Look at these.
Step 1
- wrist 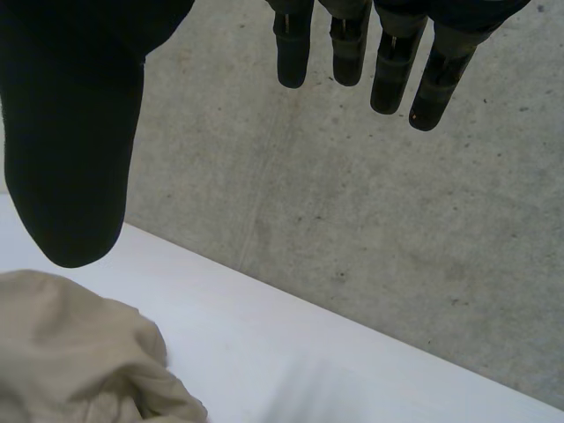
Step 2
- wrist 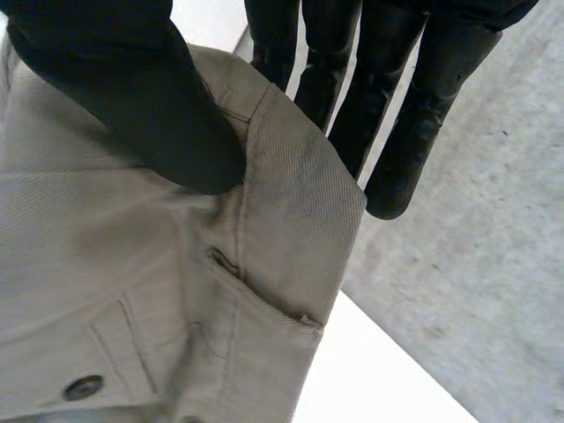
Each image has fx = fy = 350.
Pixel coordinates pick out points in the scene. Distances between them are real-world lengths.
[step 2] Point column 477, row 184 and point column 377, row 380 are 0.379 meters apart.
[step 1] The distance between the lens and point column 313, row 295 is 0.693 meters.
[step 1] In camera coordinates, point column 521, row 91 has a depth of 0.552 meters.
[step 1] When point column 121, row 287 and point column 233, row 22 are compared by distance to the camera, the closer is point column 121, row 287.
